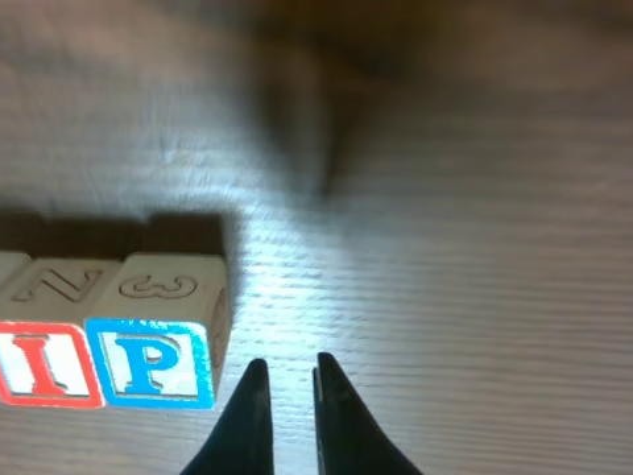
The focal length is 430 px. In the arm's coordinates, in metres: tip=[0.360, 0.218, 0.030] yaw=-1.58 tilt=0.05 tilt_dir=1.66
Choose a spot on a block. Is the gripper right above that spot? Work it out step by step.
Block: at (160, 322)
Spot straight below the gripper: (287, 292)
Error right in the picture ≈ -0.029 m
Error up in the picture ≈ 0.010 m, after correcting for the viewing angle (in raw pixels, the point is below the landing spot)
Picture right, in the arm's axes = (cos(yaw), sin(yaw)) = (cos(-1.58), sin(-1.58)) = (-0.009, -1.000)
Picture up, in the arm's axes = (-sin(yaw), cos(yaw)) = (1.000, -0.009)
Move = error right × picture right + error up × picture up = -0.029 × (-0.009, -1.000) + 0.010 × (1.000, -0.009) = (0.010, 0.029) m
Target = tip + move = (0.360, 0.218) + (0.010, 0.029) = (0.370, 0.247) m
Distance to move = √(0.010² + 0.029²) = 0.031 m
Lined up (within 0.02 m)? 0.031 ≥ 0.02, so no
